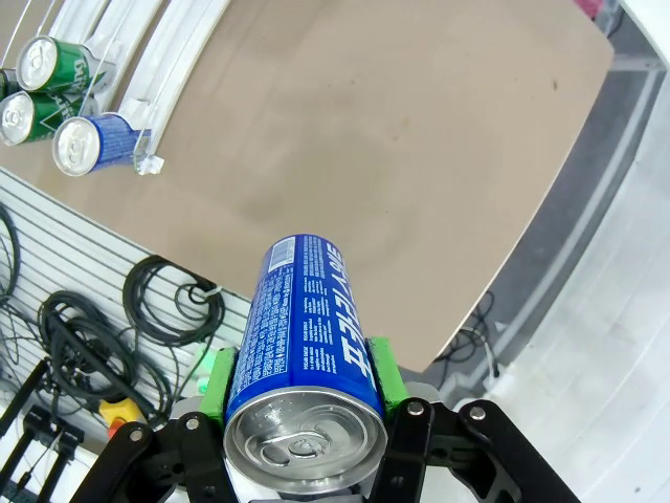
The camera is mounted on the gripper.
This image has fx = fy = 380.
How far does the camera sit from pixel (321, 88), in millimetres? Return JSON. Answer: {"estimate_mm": 400}
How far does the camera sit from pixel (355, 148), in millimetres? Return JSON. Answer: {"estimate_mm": 429}
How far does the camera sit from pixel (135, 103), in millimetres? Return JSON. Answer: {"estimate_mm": 362}
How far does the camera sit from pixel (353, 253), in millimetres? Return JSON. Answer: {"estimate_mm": 472}
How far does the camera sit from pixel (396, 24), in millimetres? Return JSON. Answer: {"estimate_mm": 381}
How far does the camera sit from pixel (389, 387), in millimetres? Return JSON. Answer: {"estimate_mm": 113}
